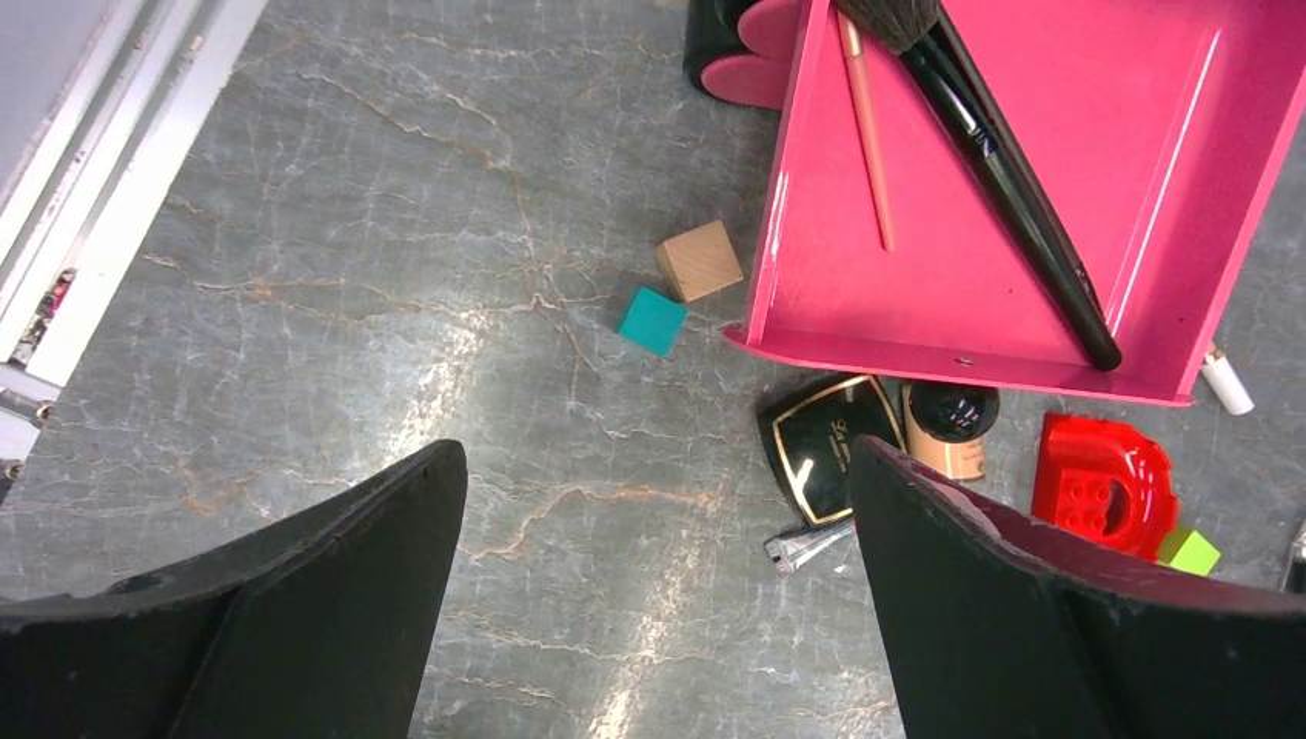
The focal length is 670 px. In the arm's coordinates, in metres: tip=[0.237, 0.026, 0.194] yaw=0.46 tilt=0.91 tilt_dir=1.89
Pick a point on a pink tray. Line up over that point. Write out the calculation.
Pink tray: at (1149, 91)
Where the gripper would land: (592, 414)
Gap right in the picture ≈ 0.188 m
Gap up in the picture ≈ 0.119 m
Picture right, in the arm's axes = (cos(yaw), sin(yaw)) = (cos(0.46), sin(0.46)) = (0.896, 0.444)
Picture up, in the arm's axes = (-sin(yaw), cos(yaw)) = (-0.444, 0.896)
Move = gap right × picture right + gap up × picture up = 0.188 × (0.896, 0.444) + 0.119 × (-0.444, 0.896) = (0.116, 0.190) m
New position = tip + move = (0.237, 0.026) + (0.116, 0.190) = (0.353, 0.216) m
Distance to move = √(0.116² + 0.190²) = 0.223 m
Lined up to begin with (within 0.02 m)? 0.223 ≥ 0.02, so no
